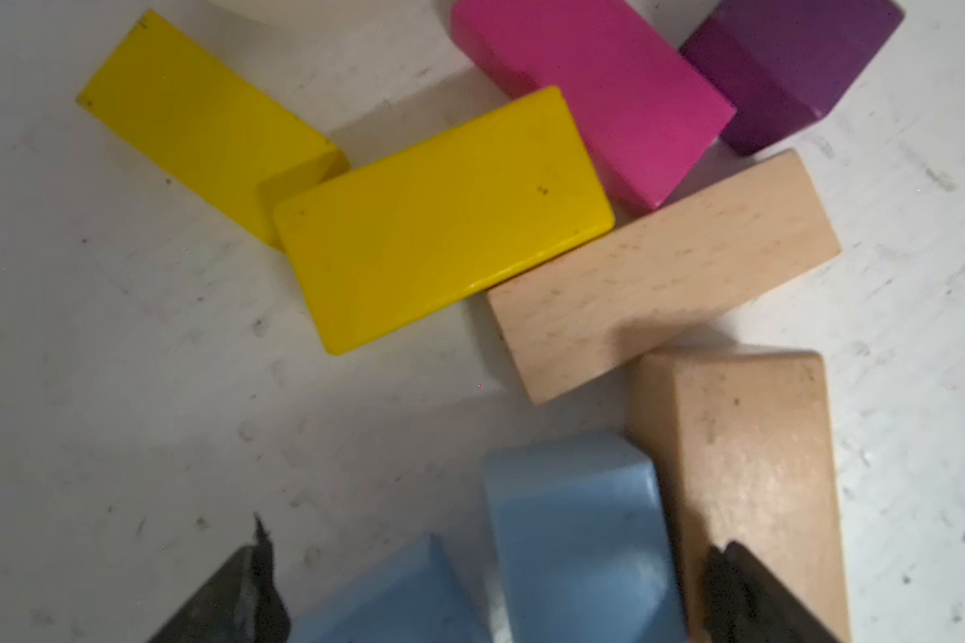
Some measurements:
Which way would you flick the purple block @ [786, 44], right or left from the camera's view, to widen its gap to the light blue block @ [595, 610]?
right

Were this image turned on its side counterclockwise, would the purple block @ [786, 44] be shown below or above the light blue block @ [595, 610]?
above

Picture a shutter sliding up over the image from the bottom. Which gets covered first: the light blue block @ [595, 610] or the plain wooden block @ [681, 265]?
the light blue block

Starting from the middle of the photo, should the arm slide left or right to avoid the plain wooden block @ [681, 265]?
left

